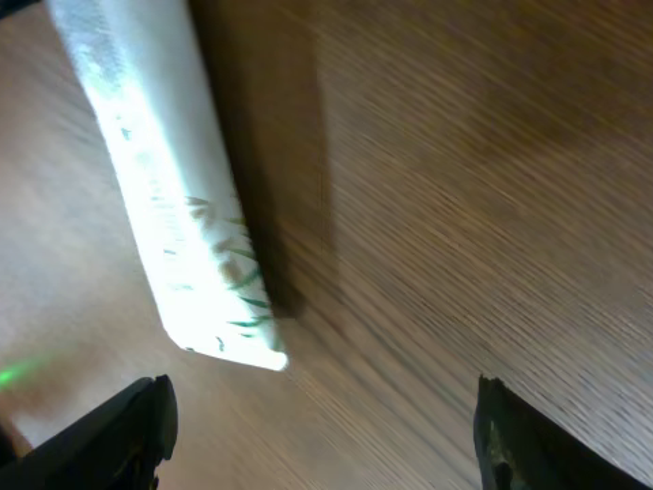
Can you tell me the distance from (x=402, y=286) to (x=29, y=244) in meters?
0.249

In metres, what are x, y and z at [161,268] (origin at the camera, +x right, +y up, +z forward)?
(-0.070, -0.010, 0.183)

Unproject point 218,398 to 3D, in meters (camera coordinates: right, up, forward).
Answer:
(-0.056, -0.079, 0.225)

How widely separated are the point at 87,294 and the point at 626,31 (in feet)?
0.906

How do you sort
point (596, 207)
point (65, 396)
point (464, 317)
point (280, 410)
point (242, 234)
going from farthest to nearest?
point (65, 396), point (280, 410), point (242, 234), point (464, 317), point (596, 207)

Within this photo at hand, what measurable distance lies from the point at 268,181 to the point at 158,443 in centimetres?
11.0

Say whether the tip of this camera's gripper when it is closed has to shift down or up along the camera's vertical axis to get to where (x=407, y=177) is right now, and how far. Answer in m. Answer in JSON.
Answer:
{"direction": "up", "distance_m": 0.057}

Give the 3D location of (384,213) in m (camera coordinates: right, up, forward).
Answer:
(0.020, 0.011, 0.157)

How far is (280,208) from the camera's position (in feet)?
0.582

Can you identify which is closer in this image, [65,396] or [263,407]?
[263,407]

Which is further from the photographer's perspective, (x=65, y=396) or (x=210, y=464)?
(x=65, y=396)

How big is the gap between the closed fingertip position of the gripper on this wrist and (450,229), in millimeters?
79

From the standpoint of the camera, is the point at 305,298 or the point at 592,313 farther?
the point at 305,298

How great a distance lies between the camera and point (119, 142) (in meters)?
0.170

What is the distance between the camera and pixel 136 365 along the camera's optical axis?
253mm

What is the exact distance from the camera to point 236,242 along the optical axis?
17.0cm

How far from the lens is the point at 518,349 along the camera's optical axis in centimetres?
14.6

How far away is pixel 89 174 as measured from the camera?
0.230m

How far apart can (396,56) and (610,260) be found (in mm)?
89

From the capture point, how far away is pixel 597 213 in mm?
127

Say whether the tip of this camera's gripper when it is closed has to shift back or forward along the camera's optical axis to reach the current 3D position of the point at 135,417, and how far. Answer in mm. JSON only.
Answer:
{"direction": "back", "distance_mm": 17}

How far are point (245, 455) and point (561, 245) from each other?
7.12 inches

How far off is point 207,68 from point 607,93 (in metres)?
0.140

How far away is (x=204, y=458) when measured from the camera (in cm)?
24.3

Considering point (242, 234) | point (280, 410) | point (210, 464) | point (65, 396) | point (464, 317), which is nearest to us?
point (464, 317)

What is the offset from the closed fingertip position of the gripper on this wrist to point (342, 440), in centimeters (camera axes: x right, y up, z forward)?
(1.0, -5.0, 9.7)

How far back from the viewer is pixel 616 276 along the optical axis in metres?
0.128
